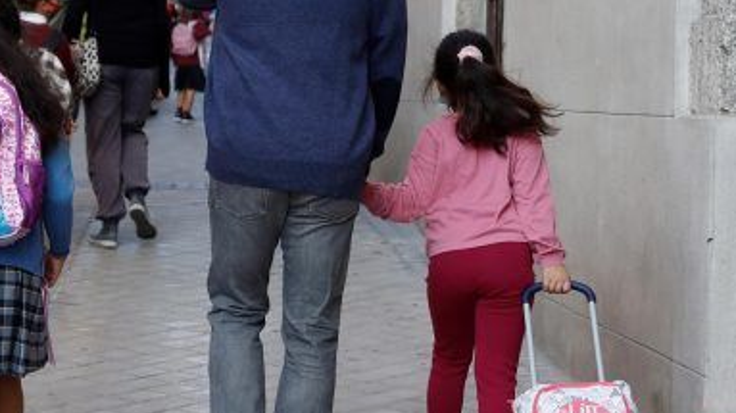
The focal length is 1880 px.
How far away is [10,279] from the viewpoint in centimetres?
505

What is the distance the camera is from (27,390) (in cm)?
720

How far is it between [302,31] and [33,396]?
2566 mm

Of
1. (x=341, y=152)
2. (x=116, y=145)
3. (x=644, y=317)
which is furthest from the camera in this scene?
(x=116, y=145)

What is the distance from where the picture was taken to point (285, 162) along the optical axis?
16.9 feet

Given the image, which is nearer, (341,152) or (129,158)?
(341,152)

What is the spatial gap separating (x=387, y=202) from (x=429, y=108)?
6.00 metres

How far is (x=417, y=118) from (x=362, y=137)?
6.85 m

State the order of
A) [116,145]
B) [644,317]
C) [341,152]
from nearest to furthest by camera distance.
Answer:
[341,152], [644,317], [116,145]

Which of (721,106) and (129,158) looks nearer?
(721,106)

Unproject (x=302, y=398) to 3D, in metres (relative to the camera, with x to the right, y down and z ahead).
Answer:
(-0.18, 0.54, 5.32)

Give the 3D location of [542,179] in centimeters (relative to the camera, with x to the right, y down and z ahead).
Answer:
(52, -8, 555)

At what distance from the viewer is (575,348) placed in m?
7.31

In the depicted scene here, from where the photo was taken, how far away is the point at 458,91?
558 centimetres

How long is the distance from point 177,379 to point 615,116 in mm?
2063

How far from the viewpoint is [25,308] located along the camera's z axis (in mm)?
5108

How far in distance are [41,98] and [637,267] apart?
7.48 feet

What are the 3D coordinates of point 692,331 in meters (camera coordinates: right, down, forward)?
(0.99, 0.38, 5.76)

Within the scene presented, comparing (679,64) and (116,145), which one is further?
(116,145)

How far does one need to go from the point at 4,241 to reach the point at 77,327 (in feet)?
11.8

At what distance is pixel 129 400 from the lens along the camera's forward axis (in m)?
7.10

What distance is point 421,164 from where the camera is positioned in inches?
222

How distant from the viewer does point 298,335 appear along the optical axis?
5.33 meters
